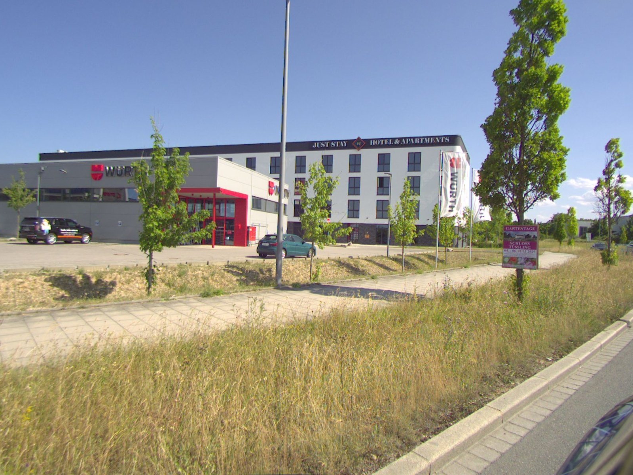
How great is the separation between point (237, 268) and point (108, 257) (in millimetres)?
6812

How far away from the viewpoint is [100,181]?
32112 mm

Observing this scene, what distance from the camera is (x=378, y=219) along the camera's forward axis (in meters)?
55.7

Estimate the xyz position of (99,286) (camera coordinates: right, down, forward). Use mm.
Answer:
(-7486, 1643, 13115)

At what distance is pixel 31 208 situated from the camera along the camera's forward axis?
3416 cm

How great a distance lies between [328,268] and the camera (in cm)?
2176

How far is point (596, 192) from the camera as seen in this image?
17.9 m

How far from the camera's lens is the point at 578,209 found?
5521 centimetres

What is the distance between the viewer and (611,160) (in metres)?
17.8

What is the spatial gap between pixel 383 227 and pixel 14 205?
42.3 meters

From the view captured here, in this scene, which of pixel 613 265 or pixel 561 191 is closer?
pixel 561 191

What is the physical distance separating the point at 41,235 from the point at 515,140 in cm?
2961

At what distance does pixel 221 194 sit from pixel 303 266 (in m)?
13.2

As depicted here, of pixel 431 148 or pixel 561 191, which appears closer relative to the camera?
pixel 561 191

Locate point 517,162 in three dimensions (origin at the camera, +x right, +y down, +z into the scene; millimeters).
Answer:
(4405, -1601, 8957)

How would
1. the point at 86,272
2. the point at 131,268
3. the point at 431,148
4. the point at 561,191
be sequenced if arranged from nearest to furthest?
1. the point at 561,191
2. the point at 86,272
3. the point at 131,268
4. the point at 431,148

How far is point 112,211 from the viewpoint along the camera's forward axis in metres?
31.8

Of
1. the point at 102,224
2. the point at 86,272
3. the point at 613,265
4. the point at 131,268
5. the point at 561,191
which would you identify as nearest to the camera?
the point at 561,191

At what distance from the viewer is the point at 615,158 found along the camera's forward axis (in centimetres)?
1770

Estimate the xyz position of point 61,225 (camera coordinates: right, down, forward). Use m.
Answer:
(-19.01, -0.82, 27.97)

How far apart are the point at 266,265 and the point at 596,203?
14.9 m

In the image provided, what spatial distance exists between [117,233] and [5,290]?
21.7 metres

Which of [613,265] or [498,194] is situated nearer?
[498,194]
